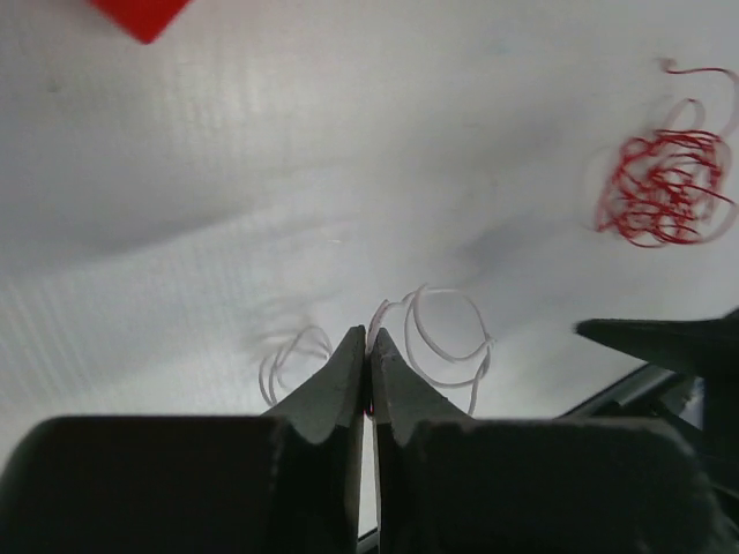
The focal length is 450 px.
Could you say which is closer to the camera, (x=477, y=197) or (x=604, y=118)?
(x=477, y=197)

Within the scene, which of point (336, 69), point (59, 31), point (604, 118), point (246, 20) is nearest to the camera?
point (59, 31)

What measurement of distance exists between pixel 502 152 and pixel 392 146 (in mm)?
71

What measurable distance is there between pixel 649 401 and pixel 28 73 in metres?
0.558

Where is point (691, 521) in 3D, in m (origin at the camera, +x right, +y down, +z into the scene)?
(0.021, 0.015, 0.029)

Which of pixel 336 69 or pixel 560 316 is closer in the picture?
pixel 336 69

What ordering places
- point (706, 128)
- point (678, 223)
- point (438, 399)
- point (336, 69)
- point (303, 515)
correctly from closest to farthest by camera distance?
point (303, 515), point (438, 399), point (336, 69), point (706, 128), point (678, 223)

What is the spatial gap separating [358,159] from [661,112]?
23.0 cm

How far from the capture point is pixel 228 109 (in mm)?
165

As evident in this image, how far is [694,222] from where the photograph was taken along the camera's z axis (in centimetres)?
38.5

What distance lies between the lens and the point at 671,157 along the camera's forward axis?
1.064 feet

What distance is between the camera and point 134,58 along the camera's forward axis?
144mm

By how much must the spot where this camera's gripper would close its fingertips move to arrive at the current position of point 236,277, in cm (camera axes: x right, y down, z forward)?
(-5.6, -2.0, 4.4)

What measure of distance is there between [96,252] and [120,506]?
0.157m

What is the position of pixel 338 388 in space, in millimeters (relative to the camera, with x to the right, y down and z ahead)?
(-7, 21, 92)

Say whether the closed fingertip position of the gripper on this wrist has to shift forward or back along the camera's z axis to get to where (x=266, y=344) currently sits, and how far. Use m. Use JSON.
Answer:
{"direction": "forward", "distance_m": 0.066}

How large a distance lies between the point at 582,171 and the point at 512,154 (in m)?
0.067

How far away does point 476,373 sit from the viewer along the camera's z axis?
1.026 ft

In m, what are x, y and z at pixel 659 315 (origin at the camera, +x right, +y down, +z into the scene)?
(0.275, 0.030, 0.428)

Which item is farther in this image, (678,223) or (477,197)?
(678,223)

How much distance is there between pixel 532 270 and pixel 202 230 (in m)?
0.210

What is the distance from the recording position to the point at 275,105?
172 millimetres

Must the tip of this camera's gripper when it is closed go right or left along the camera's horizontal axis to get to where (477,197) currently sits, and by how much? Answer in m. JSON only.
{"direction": "right", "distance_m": 0.059}

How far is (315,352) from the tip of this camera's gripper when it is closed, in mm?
89

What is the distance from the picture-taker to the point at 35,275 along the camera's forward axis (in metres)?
0.155

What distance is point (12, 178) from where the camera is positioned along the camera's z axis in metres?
0.141

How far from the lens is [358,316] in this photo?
0.779 feet
